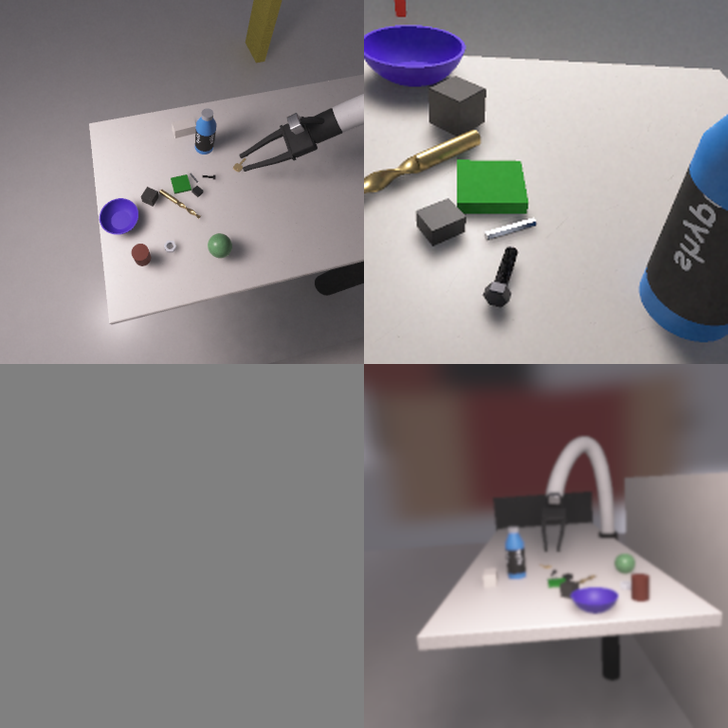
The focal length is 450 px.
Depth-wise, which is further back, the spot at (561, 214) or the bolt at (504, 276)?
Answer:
The spot at (561, 214).
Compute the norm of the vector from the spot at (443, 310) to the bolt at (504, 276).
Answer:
0.036 meters.
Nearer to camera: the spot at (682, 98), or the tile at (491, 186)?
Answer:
The tile at (491, 186).
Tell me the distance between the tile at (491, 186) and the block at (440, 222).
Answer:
0.050 meters.
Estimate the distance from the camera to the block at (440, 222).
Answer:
0.259 meters.
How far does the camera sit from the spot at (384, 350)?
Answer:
0.206 meters.
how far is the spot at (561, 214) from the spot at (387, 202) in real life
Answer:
0.115 meters.
